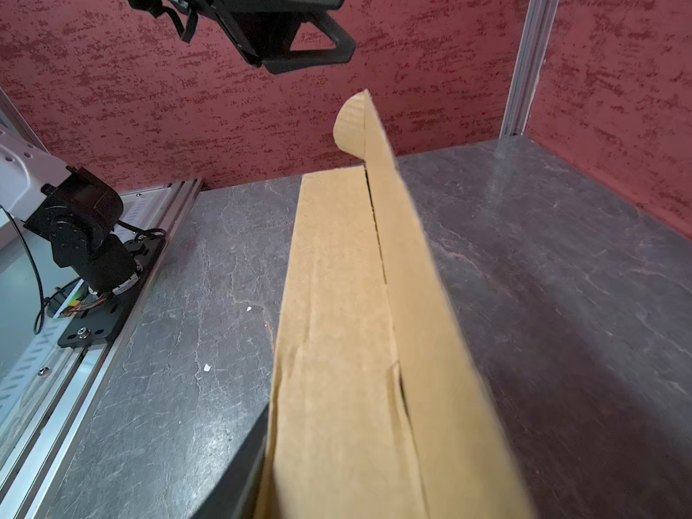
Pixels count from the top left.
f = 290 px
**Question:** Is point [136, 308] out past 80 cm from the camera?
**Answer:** No.

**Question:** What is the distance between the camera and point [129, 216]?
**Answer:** Point [129, 216] sits about 56.9 cm away.

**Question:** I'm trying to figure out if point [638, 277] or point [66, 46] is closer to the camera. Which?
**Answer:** Point [638, 277] is nearer the lens.

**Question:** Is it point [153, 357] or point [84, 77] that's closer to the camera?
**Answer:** Point [153, 357], by the look of it.

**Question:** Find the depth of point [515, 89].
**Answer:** I'd say 62.8 cm.

